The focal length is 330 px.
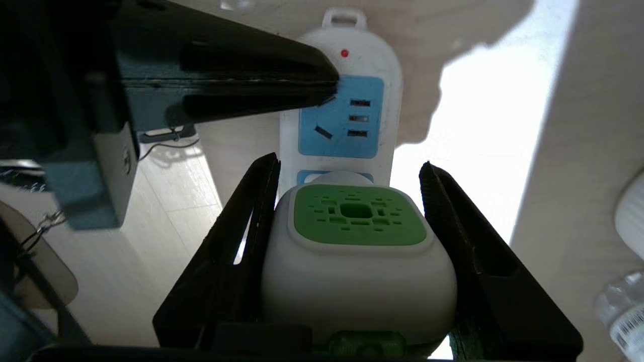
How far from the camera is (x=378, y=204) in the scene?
91 mm

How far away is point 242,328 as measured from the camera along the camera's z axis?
55 millimetres

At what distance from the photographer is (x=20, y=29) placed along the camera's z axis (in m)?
0.07

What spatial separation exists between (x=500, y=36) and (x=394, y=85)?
0.07m

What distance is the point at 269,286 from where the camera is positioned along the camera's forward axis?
7.1 cm

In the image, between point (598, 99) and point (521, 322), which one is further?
point (598, 99)

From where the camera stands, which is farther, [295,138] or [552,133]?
[552,133]

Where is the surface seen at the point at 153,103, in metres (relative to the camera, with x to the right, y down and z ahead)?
(-0.060, -0.027, 0.113)

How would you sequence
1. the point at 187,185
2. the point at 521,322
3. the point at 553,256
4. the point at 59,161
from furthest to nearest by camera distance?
the point at 187,185 → the point at 553,256 → the point at 59,161 → the point at 521,322

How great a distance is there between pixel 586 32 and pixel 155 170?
119.9 centimetres

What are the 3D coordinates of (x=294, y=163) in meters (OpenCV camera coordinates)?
(-0.013, -0.008, 0.142)

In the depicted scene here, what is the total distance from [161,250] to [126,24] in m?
1.42

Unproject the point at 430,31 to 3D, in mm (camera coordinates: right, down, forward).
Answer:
(52, -74, 159)

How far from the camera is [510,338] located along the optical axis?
0.191 feet

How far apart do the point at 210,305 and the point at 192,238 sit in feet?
4.40

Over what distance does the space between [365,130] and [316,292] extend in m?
0.08

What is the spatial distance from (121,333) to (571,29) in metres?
2.05

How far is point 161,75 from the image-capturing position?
0.11 metres

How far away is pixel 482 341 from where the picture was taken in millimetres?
65

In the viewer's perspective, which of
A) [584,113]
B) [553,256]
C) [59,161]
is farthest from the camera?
[553,256]

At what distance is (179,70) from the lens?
0.11 meters

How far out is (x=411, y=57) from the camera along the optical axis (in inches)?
6.55

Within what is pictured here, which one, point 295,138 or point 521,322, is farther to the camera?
point 295,138
